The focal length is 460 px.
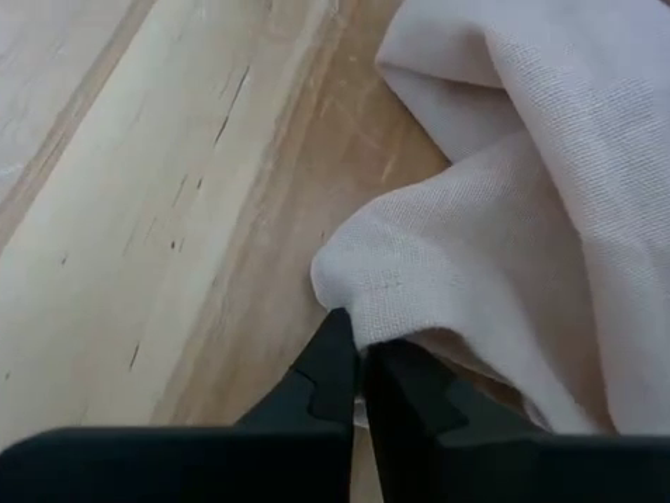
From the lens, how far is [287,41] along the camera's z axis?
141 mm

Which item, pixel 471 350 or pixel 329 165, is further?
pixel 329 165

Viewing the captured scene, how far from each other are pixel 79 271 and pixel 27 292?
0.49 inches

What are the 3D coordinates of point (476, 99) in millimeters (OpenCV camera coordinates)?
(39, -42, 127)

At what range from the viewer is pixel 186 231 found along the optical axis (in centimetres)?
11.7

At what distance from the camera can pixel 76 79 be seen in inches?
4.87

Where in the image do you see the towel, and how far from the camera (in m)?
[361,311], 0.100 m

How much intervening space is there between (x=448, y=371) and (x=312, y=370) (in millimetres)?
23

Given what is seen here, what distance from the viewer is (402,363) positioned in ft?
0.258

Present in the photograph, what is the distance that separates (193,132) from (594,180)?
10.0cm

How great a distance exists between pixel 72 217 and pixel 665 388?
0.473 ft

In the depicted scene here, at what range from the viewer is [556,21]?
106 millimetres

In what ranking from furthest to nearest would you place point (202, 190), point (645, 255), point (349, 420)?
point (202, 190) → point (645, 255) → point (349, 420)

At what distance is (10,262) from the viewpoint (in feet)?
0.350

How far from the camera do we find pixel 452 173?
0.384ft

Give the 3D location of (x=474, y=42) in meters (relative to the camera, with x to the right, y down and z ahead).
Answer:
(0.034, -0.051, 0.112)

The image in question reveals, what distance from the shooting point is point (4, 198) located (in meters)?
0.111

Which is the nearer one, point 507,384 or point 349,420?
point 349,420
